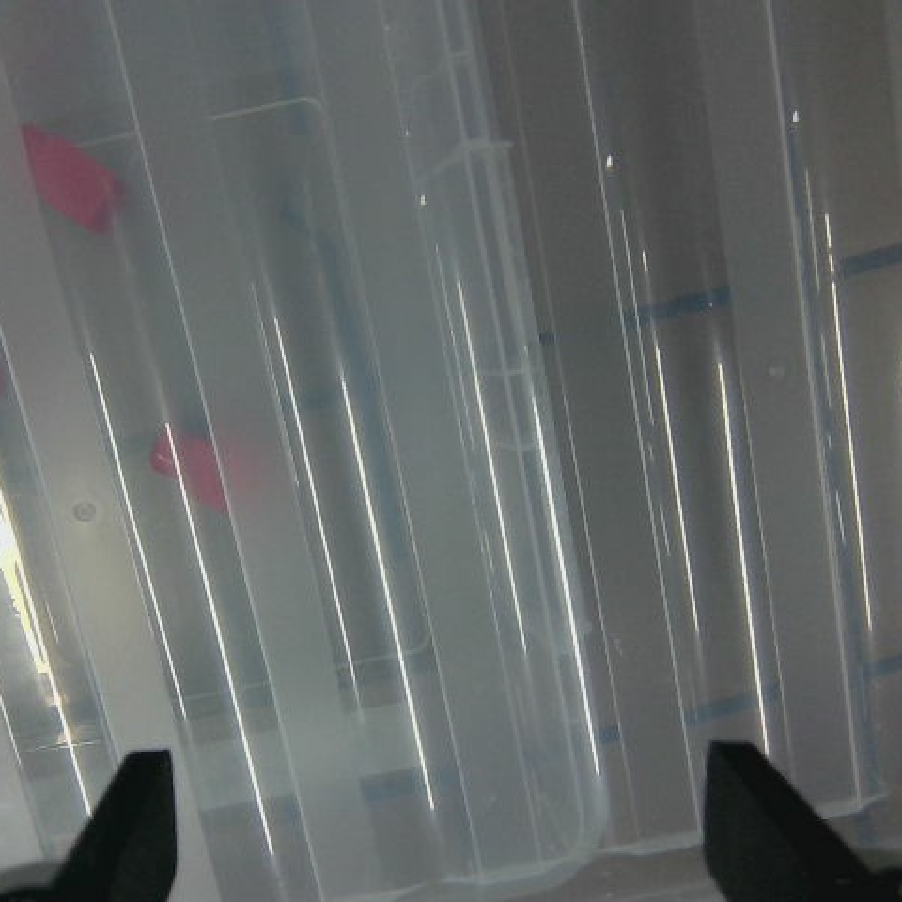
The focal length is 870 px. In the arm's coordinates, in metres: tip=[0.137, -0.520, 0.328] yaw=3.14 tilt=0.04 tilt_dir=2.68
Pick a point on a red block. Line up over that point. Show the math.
Red block: pixel (55, 168)
Spot straight below the gripper: (373, 491)
Gap right in the picture ~ -0.160 m
Gap up in the picture ~ 0.175 m
Picture right, in the arm's axes = (cos(yaw), sin(yaw)) = (cos(3.14), sin(3.14)) = (-1.000, 0.002)
Picture up, in the arm's axes = (-sin(yaw), cos(yaw)) = (-0.002, -1.000)
Move = gap right * picture right + gap up * picture up = -0.160 * (-1.000, 0.002) + 0.175 * (-0.002, -1.000) = (0.160, -0.175) m
New position = tip + move = (0.137, -0.520) + (0.160, -0.175) = (0.297, -0.695) m
Length of the move = sqrt(0.160**2 + (-0.175)**2) = 0.237 m
Lined up already (within 0.02 m)? 0.237 >= 0.02, so no
